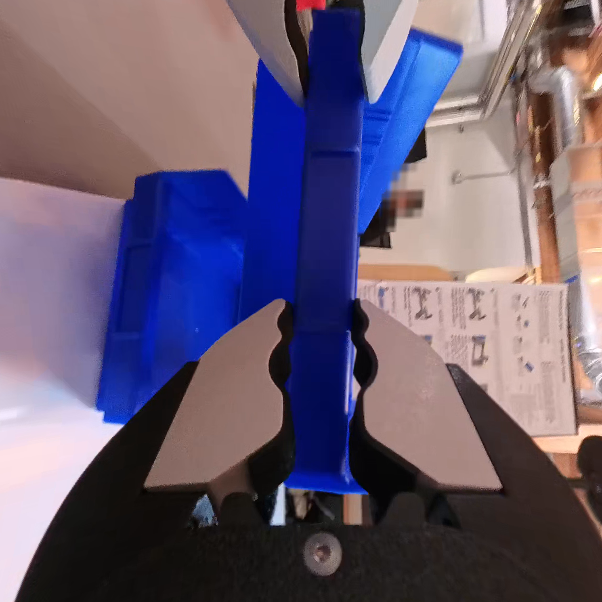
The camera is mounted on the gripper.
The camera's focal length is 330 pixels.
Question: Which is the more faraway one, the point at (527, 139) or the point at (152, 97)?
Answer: the point at (527, 139)

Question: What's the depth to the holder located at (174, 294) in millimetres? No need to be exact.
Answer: 380 millimetres

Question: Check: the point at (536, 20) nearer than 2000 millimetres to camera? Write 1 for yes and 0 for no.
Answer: 0

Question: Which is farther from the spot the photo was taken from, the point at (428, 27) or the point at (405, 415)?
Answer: the point at (428, 27)

